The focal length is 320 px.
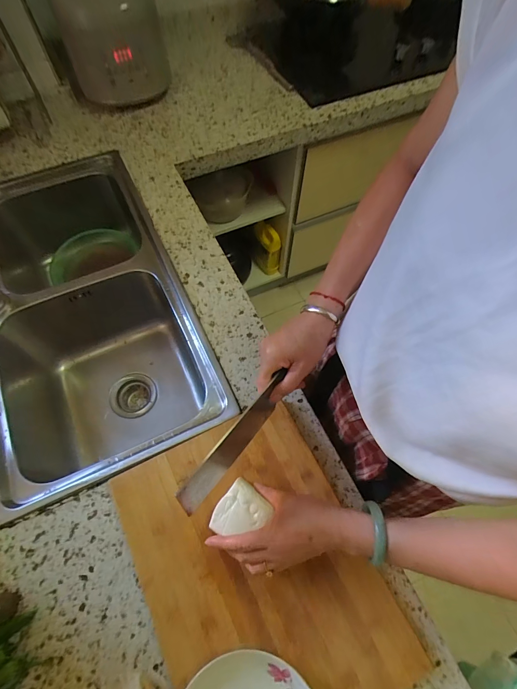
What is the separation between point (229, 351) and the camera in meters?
0.583

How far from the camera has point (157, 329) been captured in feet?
2.641

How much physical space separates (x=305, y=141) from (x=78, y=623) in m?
1.151

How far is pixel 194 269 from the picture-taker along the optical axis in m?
0.667

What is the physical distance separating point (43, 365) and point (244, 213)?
0.796 m

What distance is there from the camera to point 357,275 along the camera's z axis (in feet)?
1.288

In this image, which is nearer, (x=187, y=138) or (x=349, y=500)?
(x=349, y=500)

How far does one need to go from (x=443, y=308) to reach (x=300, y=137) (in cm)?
88.1

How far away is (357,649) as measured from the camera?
0.369 metres

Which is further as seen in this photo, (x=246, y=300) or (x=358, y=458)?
(x=246, y=300)

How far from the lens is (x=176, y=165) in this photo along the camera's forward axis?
2.681 feet

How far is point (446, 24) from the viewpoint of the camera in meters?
1.054

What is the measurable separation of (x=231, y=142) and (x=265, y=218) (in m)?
0.360

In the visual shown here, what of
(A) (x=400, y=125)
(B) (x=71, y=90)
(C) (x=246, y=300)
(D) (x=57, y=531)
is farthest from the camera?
(A) (x=400, y=125)

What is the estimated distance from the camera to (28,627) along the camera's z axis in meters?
0.387

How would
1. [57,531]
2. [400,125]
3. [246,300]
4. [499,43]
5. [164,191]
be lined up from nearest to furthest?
[499,43]
[57,531]
[246,300]
[164,191]
[400,125]

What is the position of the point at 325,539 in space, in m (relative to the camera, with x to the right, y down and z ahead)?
(0.078, 0.229, 0.355)

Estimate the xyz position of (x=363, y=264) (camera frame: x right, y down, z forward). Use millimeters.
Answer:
(123, -92, 388)

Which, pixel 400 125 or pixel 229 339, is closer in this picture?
pixel 229 339

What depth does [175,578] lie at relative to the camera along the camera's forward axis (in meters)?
0.396

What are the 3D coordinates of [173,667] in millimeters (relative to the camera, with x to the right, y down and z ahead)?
(-105, 398, 357)

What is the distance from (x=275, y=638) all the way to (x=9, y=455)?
1.583 feet

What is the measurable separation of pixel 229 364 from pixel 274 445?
0.551 feet
